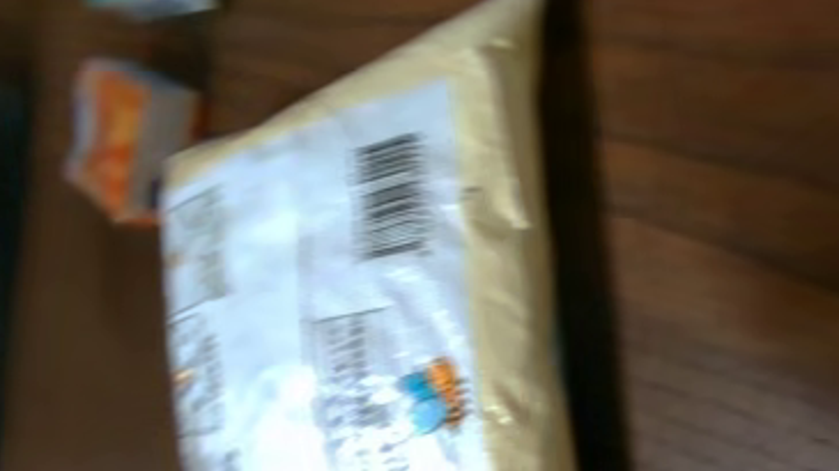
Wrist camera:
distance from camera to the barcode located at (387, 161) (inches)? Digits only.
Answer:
6.2
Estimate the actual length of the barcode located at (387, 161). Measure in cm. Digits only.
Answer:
2.5
